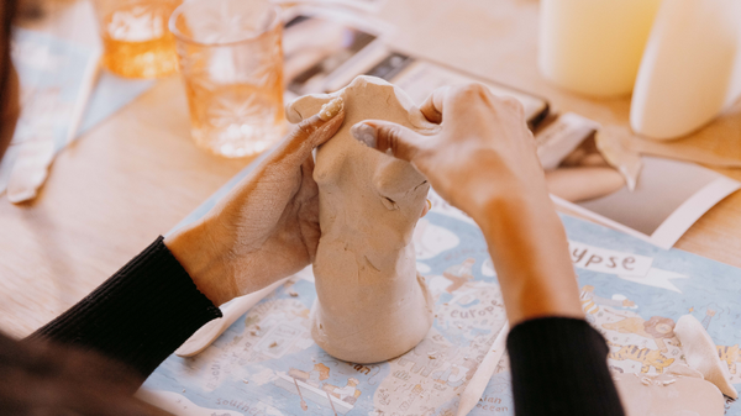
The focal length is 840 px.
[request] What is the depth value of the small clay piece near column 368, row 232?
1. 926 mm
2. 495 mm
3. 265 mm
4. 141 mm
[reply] 2. 495 mm
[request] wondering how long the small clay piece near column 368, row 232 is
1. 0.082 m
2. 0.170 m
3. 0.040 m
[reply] 2. 0.170 m
